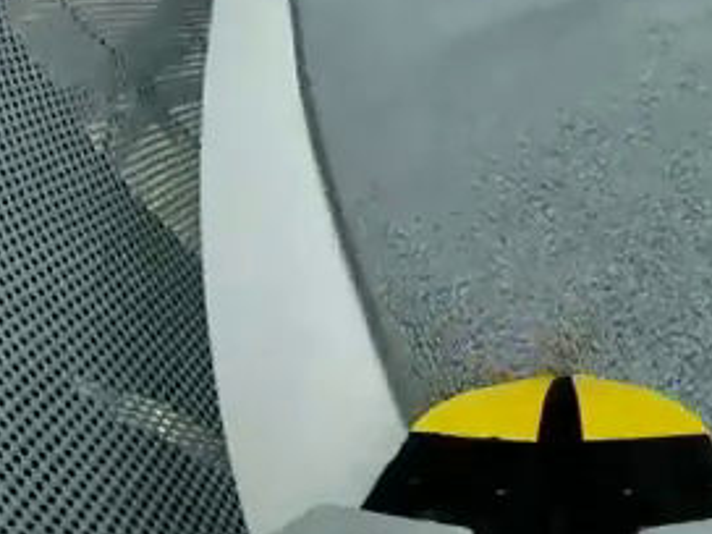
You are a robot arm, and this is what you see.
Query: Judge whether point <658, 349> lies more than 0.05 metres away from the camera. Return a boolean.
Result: true
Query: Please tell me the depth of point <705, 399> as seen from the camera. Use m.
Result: 0.111 metres
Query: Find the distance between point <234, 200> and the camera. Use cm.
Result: 18.0 centimetres
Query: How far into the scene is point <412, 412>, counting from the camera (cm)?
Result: 13.5 centimetres
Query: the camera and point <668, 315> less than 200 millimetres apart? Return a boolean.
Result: true
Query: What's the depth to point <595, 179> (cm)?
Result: 14.5 centimetres
